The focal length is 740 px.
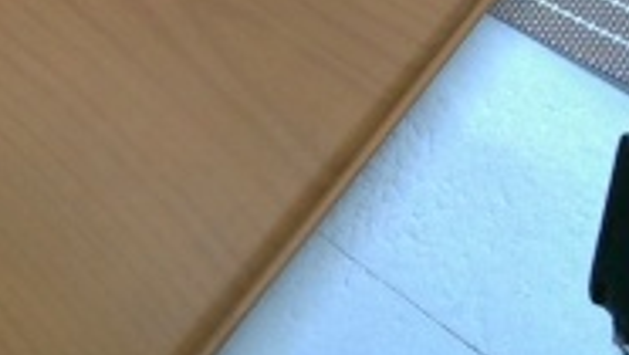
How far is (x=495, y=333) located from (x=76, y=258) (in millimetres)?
102

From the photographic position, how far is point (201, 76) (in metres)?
0.205

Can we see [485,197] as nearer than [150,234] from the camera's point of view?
No

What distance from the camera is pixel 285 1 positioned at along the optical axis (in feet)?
0.719

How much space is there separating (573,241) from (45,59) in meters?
0.149

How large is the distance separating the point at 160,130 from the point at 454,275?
84mm

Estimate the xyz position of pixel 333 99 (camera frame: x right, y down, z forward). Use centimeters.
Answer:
(0.4, -2.2, 20.7)

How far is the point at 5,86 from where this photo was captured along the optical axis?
196mm

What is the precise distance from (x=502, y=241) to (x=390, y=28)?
67 millimetres

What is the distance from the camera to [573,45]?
0.748 ft

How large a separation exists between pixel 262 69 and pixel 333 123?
0.026m

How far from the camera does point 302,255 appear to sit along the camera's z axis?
7.50 inches

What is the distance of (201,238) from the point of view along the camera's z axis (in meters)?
0.185

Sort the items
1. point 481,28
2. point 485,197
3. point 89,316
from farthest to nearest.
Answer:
point 481,28
point 485,197
point 89,316

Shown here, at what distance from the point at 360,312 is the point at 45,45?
0.374ft

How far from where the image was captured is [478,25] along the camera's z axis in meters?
0.227

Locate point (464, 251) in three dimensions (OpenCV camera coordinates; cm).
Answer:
(3.6, 1.8, 19.7)

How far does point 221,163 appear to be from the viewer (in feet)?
0.637

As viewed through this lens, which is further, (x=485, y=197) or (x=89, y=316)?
(x=485, y=197)

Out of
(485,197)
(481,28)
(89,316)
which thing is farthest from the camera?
(481,28)

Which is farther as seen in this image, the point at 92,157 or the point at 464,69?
the point at 464,69

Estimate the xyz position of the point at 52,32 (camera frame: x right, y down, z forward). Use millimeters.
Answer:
(-77, -43, 205)

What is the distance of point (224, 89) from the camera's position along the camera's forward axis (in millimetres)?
204
